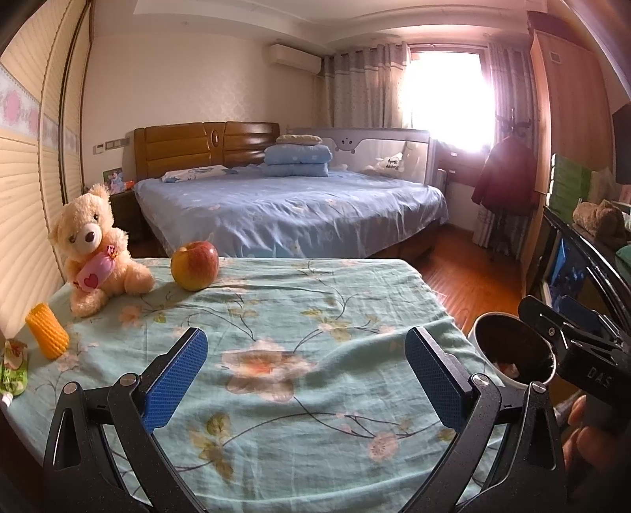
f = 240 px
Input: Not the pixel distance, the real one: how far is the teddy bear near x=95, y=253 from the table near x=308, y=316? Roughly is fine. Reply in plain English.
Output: Around 38cm, point to point.
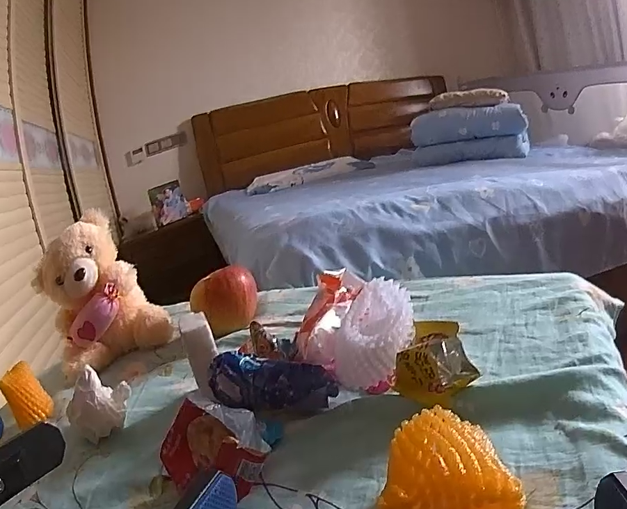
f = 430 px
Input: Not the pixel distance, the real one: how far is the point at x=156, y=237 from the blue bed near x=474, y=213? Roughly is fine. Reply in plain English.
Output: Around 191cm, point to point.
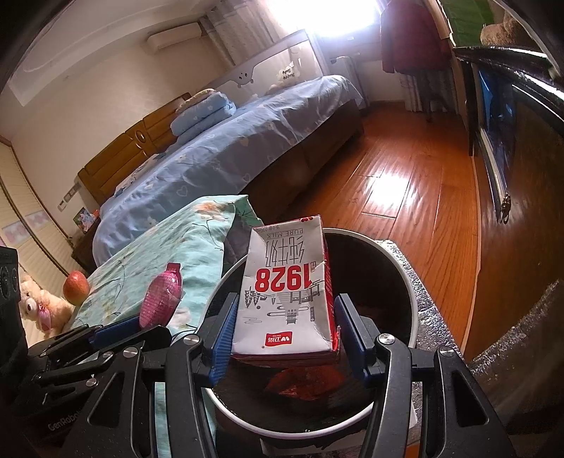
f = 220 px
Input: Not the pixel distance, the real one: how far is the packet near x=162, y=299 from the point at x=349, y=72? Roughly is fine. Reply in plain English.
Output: Around 223cm, point to point.
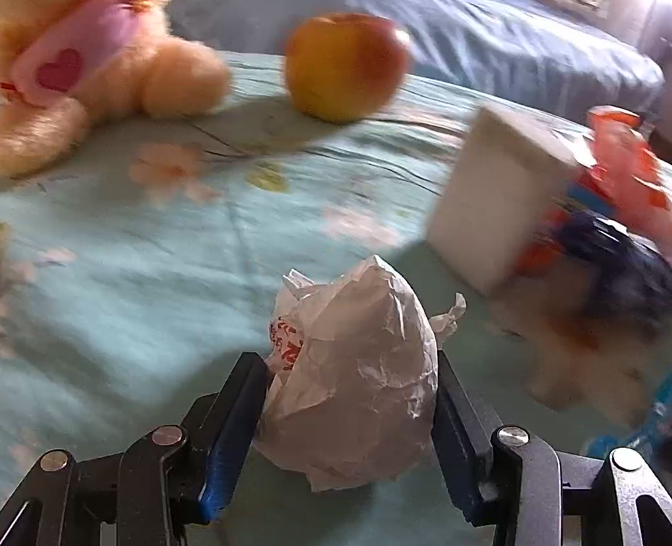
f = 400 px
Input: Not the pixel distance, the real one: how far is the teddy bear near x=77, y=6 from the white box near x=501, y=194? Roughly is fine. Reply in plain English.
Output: Around 25cm, point to point.
